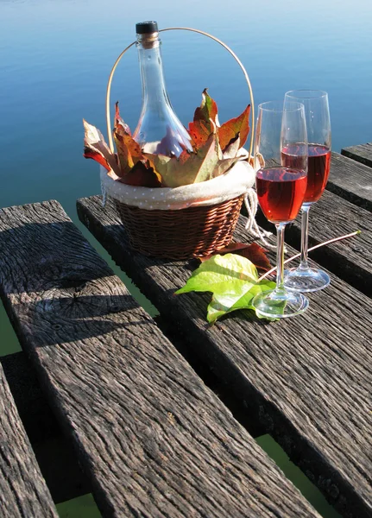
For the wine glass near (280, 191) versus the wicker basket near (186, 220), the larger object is the wicker basket.
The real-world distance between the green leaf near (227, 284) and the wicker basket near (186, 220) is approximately 10 cm.
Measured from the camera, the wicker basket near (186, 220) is 106 cm away.
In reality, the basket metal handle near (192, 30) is 16 cm wide.
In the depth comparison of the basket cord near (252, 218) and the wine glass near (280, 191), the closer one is the wine glass.
